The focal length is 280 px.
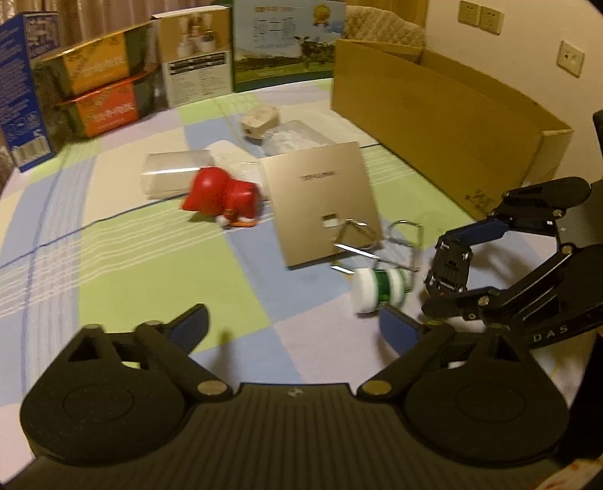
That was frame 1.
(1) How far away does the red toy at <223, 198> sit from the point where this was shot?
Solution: 0.24 m
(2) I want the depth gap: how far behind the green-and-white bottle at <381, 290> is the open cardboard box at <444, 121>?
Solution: 0.08 m
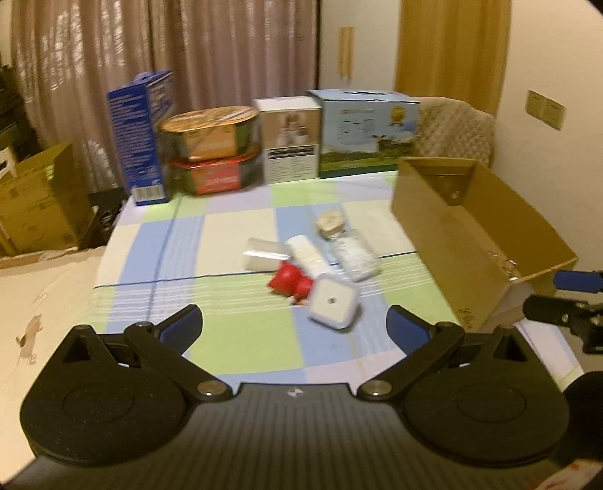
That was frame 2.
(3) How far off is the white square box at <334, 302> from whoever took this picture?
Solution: 0.36 m
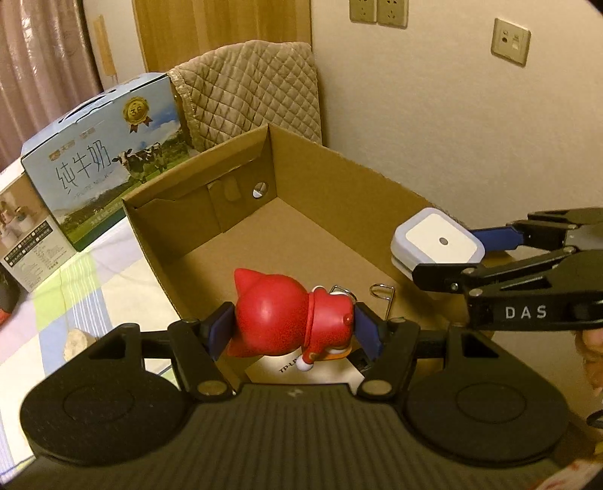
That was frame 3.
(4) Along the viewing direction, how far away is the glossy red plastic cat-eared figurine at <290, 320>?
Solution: 0.13 m
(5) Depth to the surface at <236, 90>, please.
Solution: 0.57 m
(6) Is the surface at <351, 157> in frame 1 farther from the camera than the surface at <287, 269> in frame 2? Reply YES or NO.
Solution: NO
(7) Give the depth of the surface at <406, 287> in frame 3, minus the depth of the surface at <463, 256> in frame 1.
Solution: 0.12 m
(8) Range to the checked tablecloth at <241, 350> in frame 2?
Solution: 0.34 m
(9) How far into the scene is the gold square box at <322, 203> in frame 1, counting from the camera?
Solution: 0.22 m
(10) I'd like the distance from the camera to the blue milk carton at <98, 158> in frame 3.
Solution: 0.35 m
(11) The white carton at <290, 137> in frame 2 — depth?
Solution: 0.60 m
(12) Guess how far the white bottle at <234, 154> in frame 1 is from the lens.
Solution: 0.30 m
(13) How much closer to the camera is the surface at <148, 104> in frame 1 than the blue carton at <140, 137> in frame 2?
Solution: 0.07 m
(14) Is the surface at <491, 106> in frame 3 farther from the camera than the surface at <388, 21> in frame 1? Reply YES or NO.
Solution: NO
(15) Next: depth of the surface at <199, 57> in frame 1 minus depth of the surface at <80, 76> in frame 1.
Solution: 0.12 m
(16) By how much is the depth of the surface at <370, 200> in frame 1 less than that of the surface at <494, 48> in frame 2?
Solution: 0.41 m
